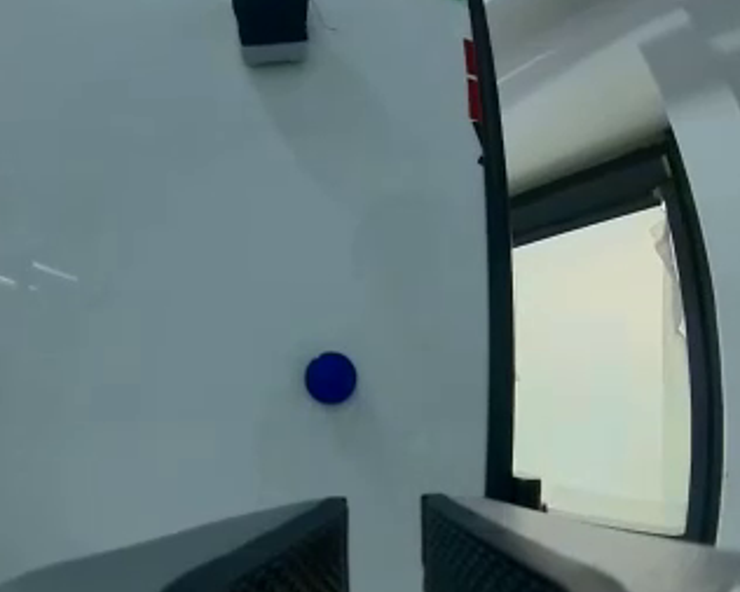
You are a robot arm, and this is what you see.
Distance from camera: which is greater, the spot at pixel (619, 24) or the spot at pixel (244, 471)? Of the spot at pixel (619, 24) and the spot at pixel (244, 471), the more remote from the camera is the spot at pixel (619, 24).
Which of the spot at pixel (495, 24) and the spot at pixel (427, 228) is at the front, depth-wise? Of the spot at pixel (427, 228) and the spot at pixel (495, 24), the one nearer the lens is the spot at pixel (427, 228).
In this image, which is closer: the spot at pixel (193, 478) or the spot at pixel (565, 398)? From the camera's viewpoint, the closer of the spot at pixel (193, 478) and the spot at pixel (565, 398) is the spot at pixel (193, 478).
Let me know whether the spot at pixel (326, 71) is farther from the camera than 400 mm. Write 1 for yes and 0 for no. 0
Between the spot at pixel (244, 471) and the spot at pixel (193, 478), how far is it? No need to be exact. The real-world distance between the spot at pixel (193, 478) and the spot at pixel (244, 471) is approximately 29 mm.
